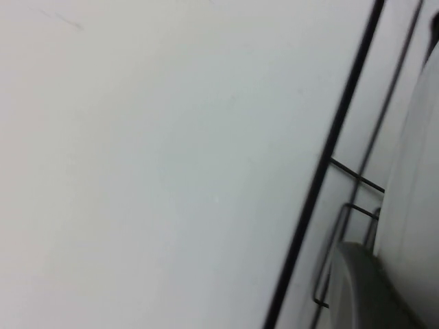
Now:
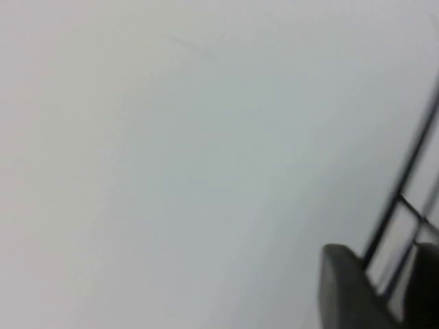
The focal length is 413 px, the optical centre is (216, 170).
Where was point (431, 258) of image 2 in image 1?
on the gripper
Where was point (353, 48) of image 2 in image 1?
out of view
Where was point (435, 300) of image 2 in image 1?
on the gripper
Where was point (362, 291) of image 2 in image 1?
on the gripper
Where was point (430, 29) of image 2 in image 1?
out of view
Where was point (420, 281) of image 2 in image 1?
on the gripper
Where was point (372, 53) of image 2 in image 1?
out of view
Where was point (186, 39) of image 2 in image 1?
out of view
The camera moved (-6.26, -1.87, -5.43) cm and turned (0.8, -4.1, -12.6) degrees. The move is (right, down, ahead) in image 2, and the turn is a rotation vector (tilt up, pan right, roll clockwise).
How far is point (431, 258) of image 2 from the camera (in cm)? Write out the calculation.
Match in image 1: it moves with the camera, so can't triangulate
Depth ≈ 10.0 cm
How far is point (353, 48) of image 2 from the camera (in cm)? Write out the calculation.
Match in image 1: out of view, so can't triangulate
Depth ≈ 36.7 cm
